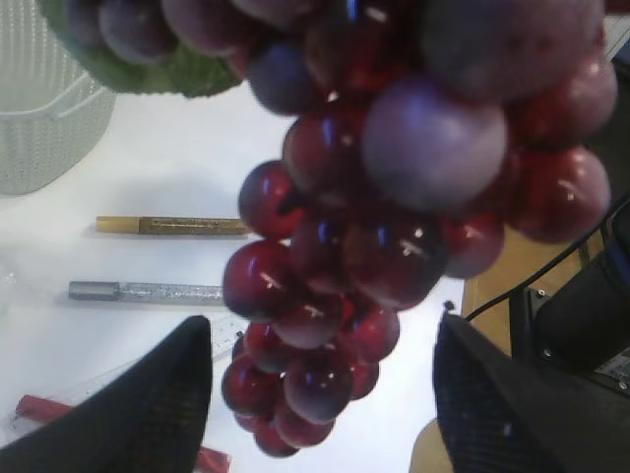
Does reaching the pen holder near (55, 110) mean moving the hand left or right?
left
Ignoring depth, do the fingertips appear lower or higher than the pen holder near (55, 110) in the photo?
lower
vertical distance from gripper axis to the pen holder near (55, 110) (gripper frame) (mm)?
up 24 mm
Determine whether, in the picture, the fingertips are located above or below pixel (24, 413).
above
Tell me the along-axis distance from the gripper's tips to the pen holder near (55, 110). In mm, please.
251 mm
